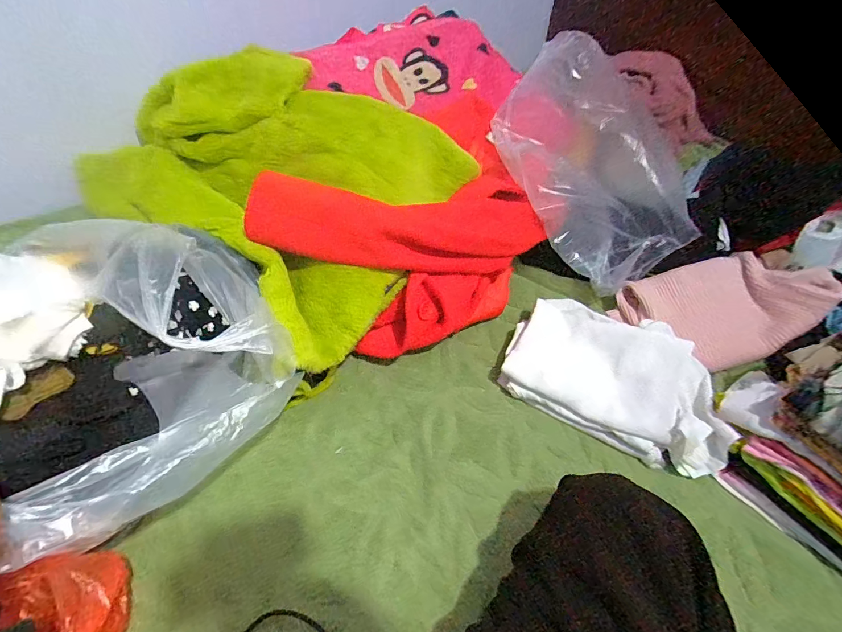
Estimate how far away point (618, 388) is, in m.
0.558
